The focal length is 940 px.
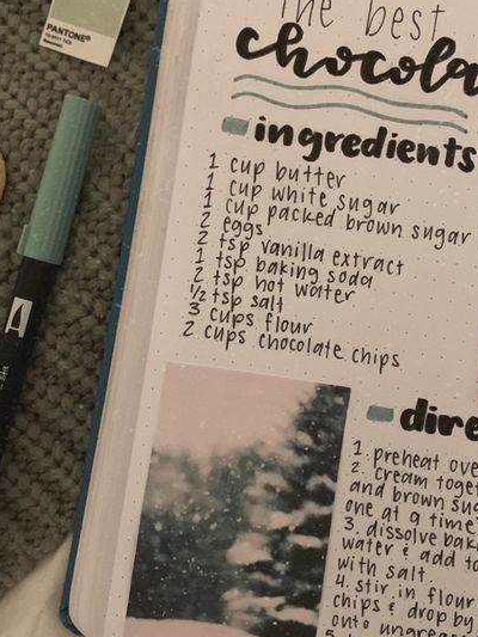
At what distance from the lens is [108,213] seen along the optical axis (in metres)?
0.42

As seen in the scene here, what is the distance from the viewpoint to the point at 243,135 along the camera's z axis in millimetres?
394

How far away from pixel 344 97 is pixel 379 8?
40 mm

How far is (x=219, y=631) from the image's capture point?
1.29 ft

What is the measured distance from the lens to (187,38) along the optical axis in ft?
1.33

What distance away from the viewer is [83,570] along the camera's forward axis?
0.40m

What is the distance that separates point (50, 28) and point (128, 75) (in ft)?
0.14

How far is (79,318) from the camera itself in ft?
1.38

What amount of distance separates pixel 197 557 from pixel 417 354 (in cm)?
12

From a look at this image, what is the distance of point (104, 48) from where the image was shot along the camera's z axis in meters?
0.43

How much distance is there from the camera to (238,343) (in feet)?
1.29

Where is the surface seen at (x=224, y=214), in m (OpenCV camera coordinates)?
(-0.01, -0.04, 0.39)

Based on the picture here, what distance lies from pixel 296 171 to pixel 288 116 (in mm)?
23

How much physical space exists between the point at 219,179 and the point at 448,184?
0.10 metres

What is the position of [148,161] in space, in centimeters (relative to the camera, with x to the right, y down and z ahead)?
(-4, -7, 41)

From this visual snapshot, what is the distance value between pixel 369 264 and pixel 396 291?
2 centimetres

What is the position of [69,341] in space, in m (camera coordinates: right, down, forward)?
(-0.07, 0.01, 0.42)

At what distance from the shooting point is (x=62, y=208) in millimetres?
416
